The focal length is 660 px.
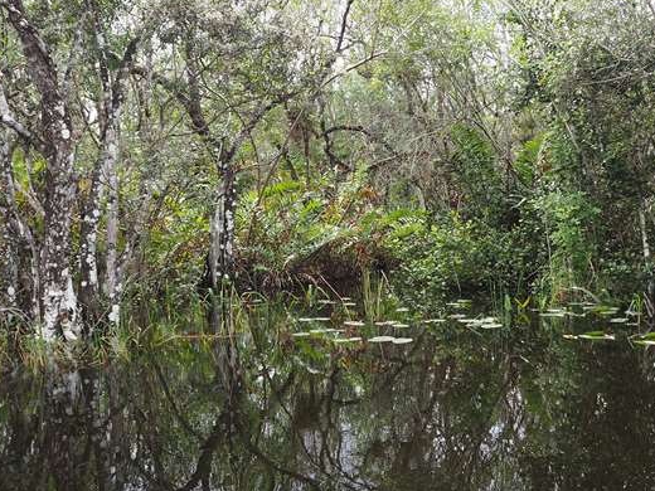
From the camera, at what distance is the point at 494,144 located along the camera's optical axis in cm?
1115

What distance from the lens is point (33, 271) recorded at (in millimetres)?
6508

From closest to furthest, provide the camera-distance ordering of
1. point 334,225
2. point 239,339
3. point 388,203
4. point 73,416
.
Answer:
point 73,416, point 239,339, point 334,225, point 388,203

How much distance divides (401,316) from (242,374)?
320 cm

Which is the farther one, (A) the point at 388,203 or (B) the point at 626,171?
(A) the point at 388,203

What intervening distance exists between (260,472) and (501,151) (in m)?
8.77

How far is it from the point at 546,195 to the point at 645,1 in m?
2.86

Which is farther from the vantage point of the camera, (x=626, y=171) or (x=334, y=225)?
(x=334, y=225)

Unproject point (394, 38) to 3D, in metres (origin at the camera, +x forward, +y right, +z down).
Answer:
(10.63, 1.10, -3.39)

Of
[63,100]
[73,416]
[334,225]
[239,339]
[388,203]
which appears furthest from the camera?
[388,203]

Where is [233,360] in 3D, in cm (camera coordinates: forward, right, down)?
(641, -90, 111)

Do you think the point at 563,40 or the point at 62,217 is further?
the point at 563,40

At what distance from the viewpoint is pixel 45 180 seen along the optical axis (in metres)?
6.45

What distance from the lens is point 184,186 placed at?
8.41 m

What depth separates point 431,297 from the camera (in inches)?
391

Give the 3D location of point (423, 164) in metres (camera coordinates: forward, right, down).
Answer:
(12.85, 1.90, -1.60)

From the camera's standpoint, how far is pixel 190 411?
4.80 m

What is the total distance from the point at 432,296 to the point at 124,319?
15.4 feet

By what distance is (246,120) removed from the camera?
8.70 m

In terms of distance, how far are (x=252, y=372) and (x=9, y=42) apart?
4562 millimetres

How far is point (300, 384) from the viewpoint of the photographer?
548 cm

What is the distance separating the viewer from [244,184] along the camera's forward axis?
11.4 meters

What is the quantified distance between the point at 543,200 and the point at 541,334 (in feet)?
8.61
